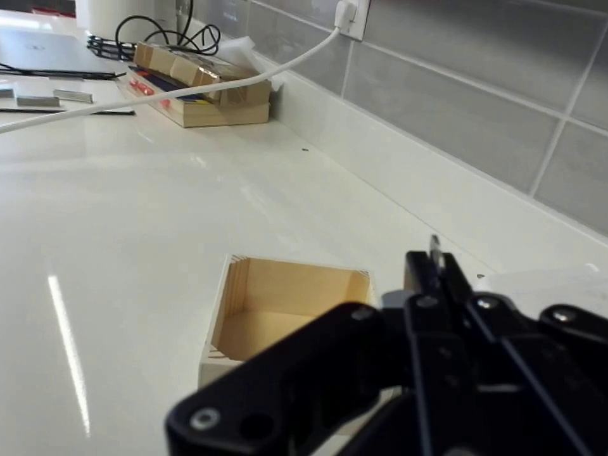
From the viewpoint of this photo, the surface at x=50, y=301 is 16.3 in away.
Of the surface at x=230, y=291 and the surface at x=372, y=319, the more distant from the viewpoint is the surface at x=230, y=291.
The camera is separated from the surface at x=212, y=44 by 48.1 in.
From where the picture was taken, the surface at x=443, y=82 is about 24.8 in away.
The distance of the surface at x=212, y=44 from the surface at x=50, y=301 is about 38.1 in.
